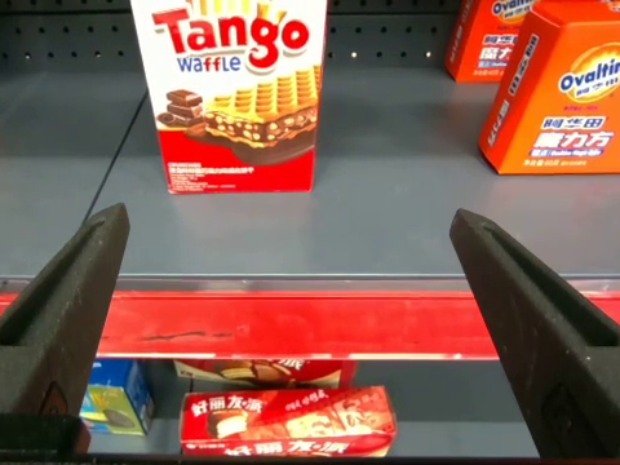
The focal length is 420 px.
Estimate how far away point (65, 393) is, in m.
0.081
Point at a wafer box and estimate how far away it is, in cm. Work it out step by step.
Pixel: (233, 91)
Edge pixels: (150, 96), (319, 96)
Apparent size = 319 - 150 = 169 px
Actual size ≈ 10.1 cm
Depth = focal length × actual size / apparent size = 420 × 10.1 / 169 = 25.1 cm
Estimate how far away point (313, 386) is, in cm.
56.4
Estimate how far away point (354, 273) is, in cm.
23.6
